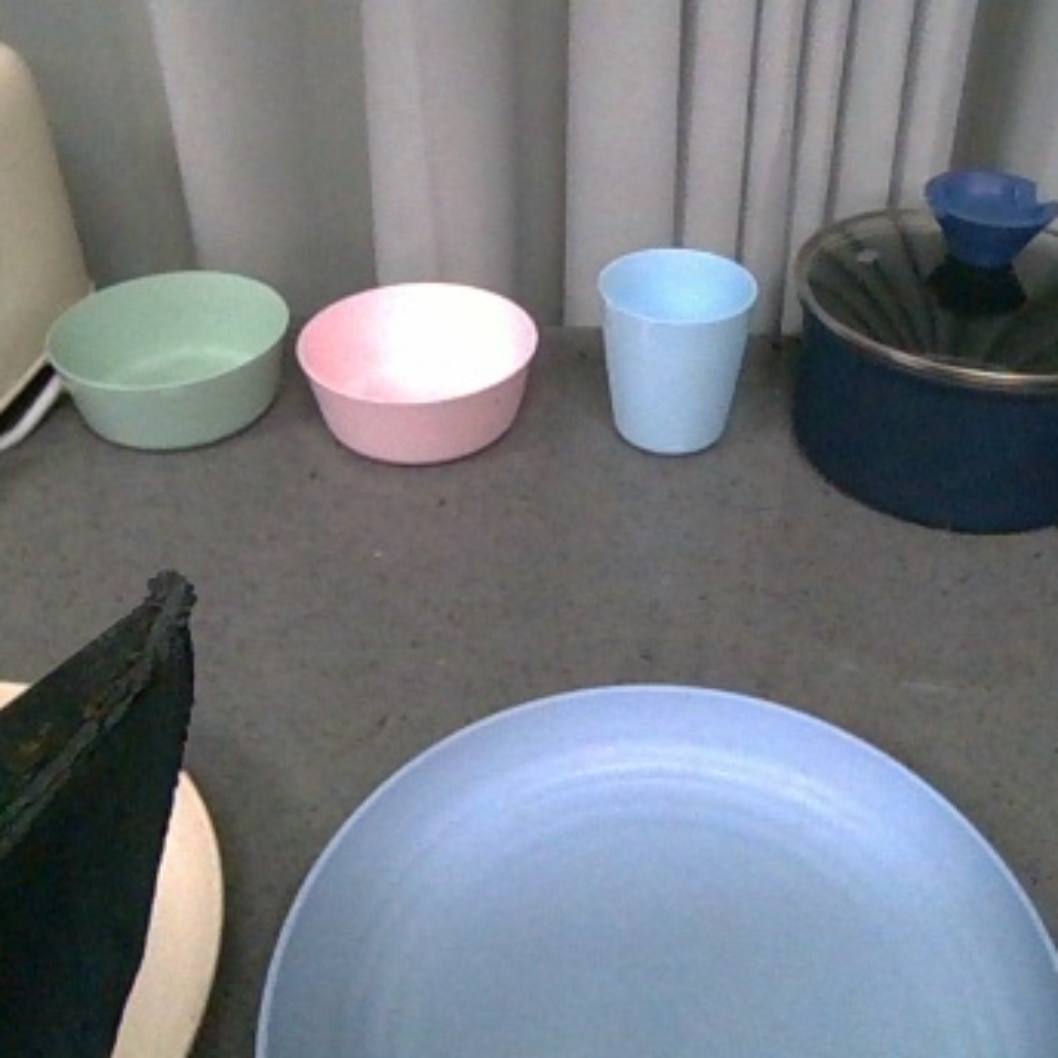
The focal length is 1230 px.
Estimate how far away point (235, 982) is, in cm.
36.3
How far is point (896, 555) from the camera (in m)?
0.538
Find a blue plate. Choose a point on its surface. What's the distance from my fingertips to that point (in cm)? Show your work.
Where the fingertips would meet: pixel (684, 634), depth ~ 10.0 cm
Blue plate: pixel (662, 914), depth ~ 38.0 cm
Forward = object depth - fingertip depth = 38.0 - 10.0 = 28.0 cm
Right of the fingertips ~ 1.5 cm
Down from the fingertips ~ 15.1 cm
Straight-line distance = sqrt(forward**2 + right**2 + down**2) = sqrt(28.0**2 + 1.5**2 + 15.1**2) = 31.8 cm
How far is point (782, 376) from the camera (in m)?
0.663
